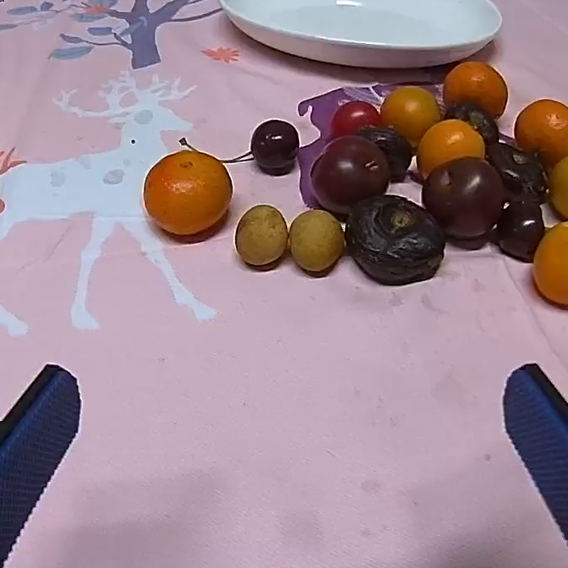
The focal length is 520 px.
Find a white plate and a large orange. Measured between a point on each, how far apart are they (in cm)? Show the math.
White plate: pixel (332, 11), depth ≈ 47.6 cm
Large orange: pixel (187, 191), depth ≈ 23.9 cm
Offset in the image plane ≈ 21.3 cm
Depth offset = 47.6 - 23.9 = 23.7 cm
Straight-line distance = √(offset in the image plane² + depth offset²) = √(21.3² + 23.7²) = 31.9 cm
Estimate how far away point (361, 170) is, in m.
0.246
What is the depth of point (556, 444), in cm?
8.2
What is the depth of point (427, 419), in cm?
18.0
